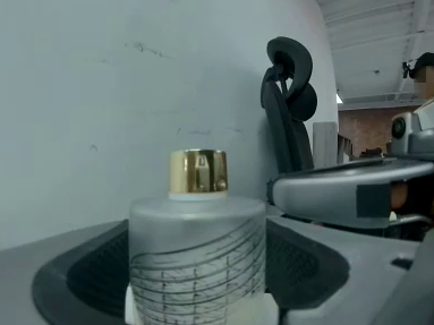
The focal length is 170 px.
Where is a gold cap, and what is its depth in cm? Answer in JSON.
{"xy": [198, 171], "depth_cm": 7.5}
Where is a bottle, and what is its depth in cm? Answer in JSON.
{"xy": [198, 277], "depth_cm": 5.6}
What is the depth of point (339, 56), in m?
2.032
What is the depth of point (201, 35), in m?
0.349
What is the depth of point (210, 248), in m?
0.057
